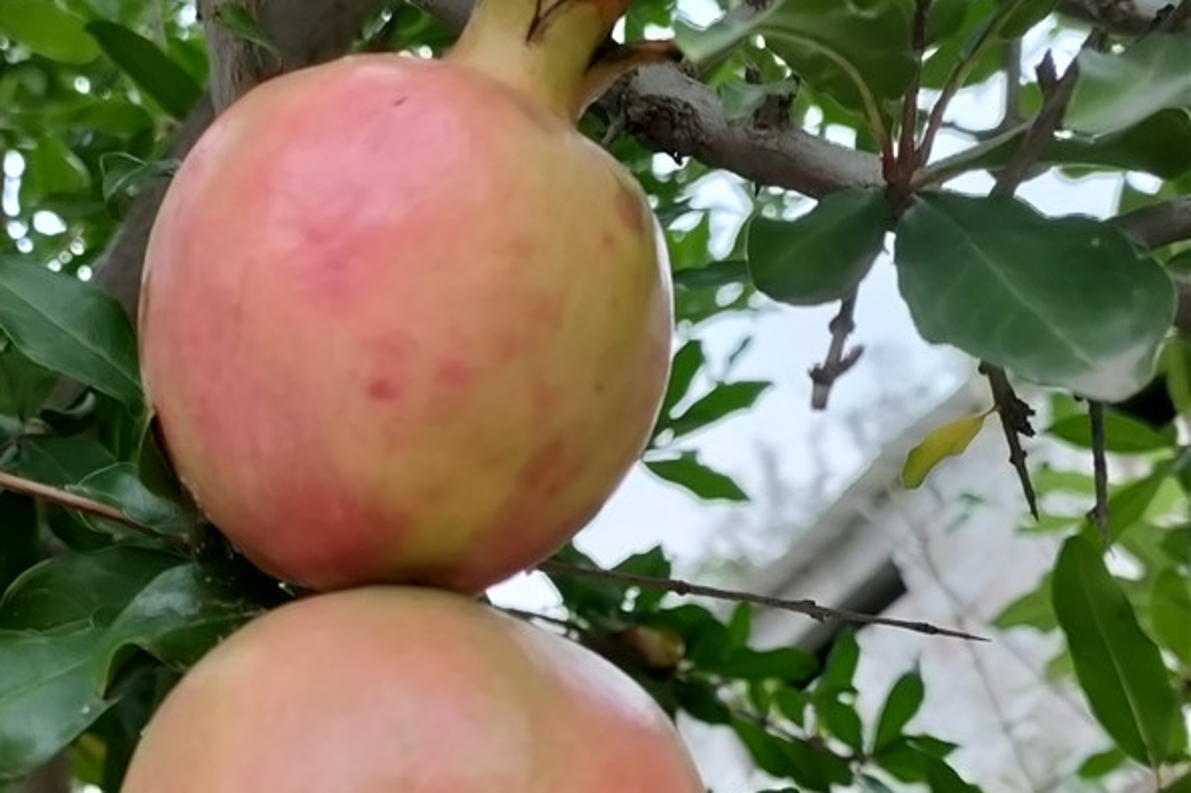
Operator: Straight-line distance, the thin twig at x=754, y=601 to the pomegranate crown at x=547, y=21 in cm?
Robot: 10.8 centimeters
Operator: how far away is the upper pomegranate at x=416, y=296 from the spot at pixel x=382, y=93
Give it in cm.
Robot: 3.2 centimeters
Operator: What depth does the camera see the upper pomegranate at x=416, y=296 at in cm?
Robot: 32.3 centimeters
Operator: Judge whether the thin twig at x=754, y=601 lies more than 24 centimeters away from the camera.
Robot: yes
